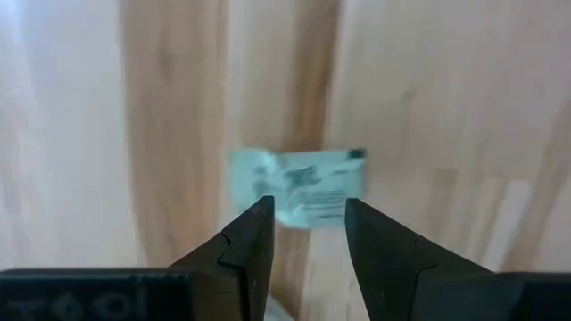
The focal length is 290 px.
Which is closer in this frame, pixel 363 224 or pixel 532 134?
pixel 363 224

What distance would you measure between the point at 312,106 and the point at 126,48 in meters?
0.084

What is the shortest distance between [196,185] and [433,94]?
113 millimetres

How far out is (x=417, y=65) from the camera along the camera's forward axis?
0.379 feet

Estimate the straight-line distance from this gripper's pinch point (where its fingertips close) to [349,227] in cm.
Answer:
1.6

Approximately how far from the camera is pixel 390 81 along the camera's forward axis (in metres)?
0.118

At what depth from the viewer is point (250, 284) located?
0.228 ft

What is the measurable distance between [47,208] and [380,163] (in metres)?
0.171

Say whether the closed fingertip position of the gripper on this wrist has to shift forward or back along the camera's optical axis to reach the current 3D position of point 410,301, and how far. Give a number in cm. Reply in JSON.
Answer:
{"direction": "back", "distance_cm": 5.0}

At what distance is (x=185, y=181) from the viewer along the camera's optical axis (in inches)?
5.48

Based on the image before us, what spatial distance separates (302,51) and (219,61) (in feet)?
0.116

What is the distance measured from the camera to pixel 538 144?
120 mm

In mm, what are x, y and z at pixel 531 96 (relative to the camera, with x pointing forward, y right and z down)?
(115, 98, -27)

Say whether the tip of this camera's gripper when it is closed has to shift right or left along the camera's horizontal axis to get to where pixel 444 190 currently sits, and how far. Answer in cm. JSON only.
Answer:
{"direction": "right", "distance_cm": 6.1}

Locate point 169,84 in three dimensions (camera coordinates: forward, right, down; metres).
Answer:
(0.126, -0.052, -0.035)

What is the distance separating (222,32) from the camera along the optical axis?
118 mm

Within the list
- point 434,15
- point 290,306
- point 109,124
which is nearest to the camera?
point 434,15

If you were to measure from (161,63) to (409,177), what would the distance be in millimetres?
120

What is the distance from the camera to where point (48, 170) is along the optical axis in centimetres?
14.4

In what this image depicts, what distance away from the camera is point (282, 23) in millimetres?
115

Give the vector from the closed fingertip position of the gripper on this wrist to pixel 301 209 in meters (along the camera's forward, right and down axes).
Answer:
(0.021, -0.004, 0.002)

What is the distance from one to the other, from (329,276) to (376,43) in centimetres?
11.2

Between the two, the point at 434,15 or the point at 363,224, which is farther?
the point at 434,15

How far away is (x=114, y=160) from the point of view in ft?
0.457

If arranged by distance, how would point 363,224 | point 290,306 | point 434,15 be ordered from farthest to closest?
point 290,306, point 434,15, point 363,224

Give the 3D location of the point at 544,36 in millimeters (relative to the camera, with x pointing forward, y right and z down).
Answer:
(109, 98, -48)
